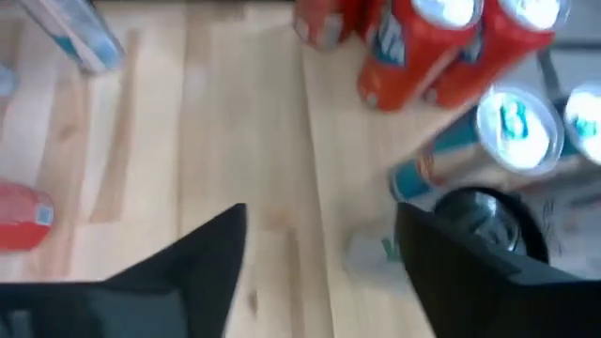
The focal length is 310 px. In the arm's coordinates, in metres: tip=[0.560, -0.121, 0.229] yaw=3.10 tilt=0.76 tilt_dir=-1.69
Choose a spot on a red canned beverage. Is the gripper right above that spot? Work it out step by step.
Red canned beverage: at (25, 205)
Going straight down, the gripper lands at: (292, 266)
Gap right in the image ≈ -0.235 m
Gap up in the image ≈ 0.044 m
Image right, in the arm's axes = (cos(yaw), sin(yaw)) = (cos(3.10), sin(3.10)) = (-0.999, 0.042)
Image up, in the arm's axes = (-sin(yaw), cos(yaw)) = (-0.042, -0.999)
Move = gap right × image right + gap up × image up = -0.235 × (-0.999, 0.042) + 0.044 × (-0.042, -0.999) = (0.233, -0.054) m
New position = tip + move = (0.560, -0.121) + (0.233, -0.054) = (0.793, -0.175) m
Distance to move = √(0.233² + (-0.054)²) = 0.239 m
Lined up (within 0.02 m)? 0.239 ≥ 0.02, so no
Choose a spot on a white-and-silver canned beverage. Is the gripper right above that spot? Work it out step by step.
White-and-silver canned beverage: at (68, 18)
Going straight down, the gripper lands at: (292, 266)
Gap right in the image ≈ -0.214 m
Gap up in the image ≈ 0.206 m
Image right, in the arm's axes = (cos(yaw), sin(yaw)) = (cos(3.10), sin(3.10)) = (-0.999, 0.042)
Image up, in the arm's axes = (-sin(yaw), cos(yaw)) = (-0.042, -0.999)
Move = gap right × image right + gap up × image up = -0.214 × (-0.999, 0.042) + 0.206 × (-0.042, -0.999) = (0.205, -0.215) m
New position = tip + move = (0.560, -0.121) + (0.205, -0.215) = (0.765, -0.336) m
Distance to move = √(0.205² + (-0.215)²) = 0.297 m
Lined up (within 0.02 m)? 0.297 ≥ 0.02, so no
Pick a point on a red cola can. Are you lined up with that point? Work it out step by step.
Red cola can: at (428, 28)
Going straight down, the gripper lands at: (292, 266)
Gap right in the image ≈ 0.083 m
Gap up in the image ≈ 0.145 m
Image right, in the arm's axes = (cos(yaw), sin(yaw)) = (cos(3.10), sin(3.10)) = (-0.999, 0.042)
Image up, in the arm's axes = (-sin(yaw), cos(yaw)) = (-0.042, -0.999)
Move = gap right × image right + gap up × image up = 0.083 × (-0.999, 0.042) + 0.145 × (-0.042, -0.999) = (-0.089, -0.141) m
New position = tip + move = (0.560, -0.121) + (-0.089, -0.141) = (0.471, -0.262) m
Distance to move = √((-0.089)² + (-0.141)²) = 0.167 m
Lined up (within 0.02 m)? 0.167 ≥ 0.02, so no
